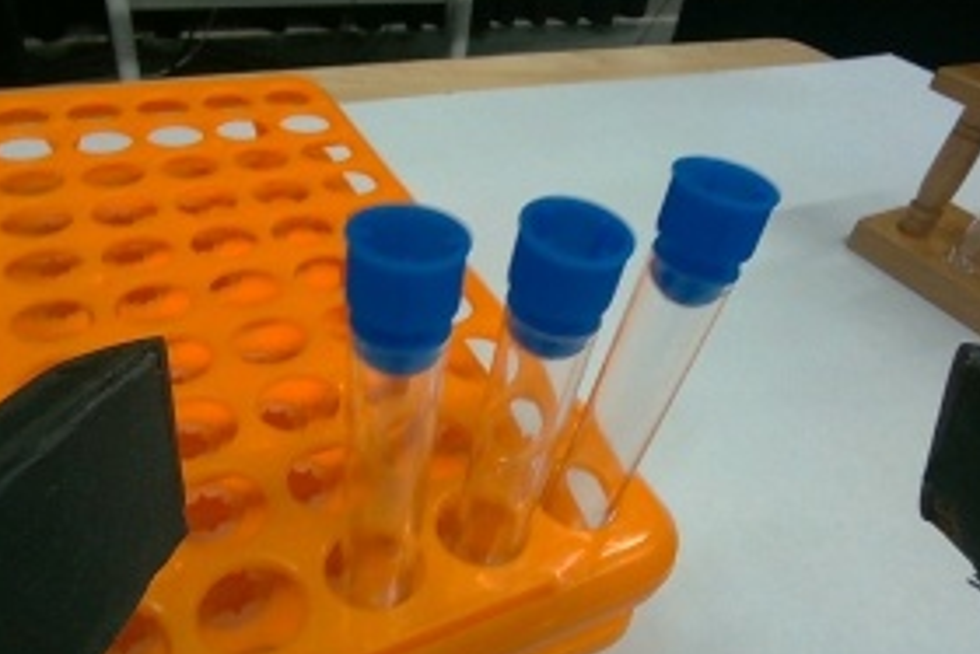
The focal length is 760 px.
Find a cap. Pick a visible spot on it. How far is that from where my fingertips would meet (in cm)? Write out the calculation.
Where the fingertips would meet: pixel (544, 391), depth ≈ 11.4 cm
Cap: pixel (404, 239), depth ≈ 9.9 cm
Forward = object depth - fingertip depth = 9.9 - 11.4 = -1.5 cm
Right of the fingertips ≈ -1.9 cm
Down from the fingertips ≈ -2.1 cm
Distance = sqrt(forward^2 + right^2 + down^2) = sqrt((-1.5)^2 + (-1.9)^2 + (-2.1)^2) = 3.2 cm
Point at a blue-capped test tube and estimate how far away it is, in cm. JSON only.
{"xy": [719, 197], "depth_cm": 11.0}
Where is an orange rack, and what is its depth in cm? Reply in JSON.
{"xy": [162, 197], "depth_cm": 22.5}
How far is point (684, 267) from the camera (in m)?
0.12
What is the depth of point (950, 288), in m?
0.32
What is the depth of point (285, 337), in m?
0.19
